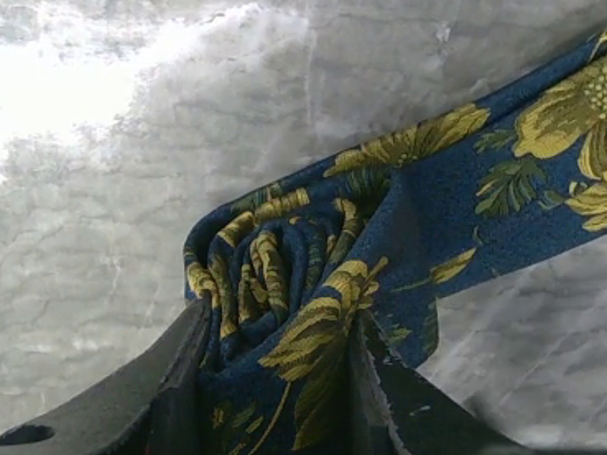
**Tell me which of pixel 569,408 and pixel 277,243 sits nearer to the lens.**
Pixel 277,243

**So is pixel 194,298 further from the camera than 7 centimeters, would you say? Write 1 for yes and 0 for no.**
1

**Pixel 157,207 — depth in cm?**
17.4 centimeters

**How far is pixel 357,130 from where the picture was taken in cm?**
16.9 centimeters

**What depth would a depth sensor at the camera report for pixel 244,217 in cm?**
16.4 centimeters

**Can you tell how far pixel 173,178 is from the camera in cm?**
17.1 centimeters

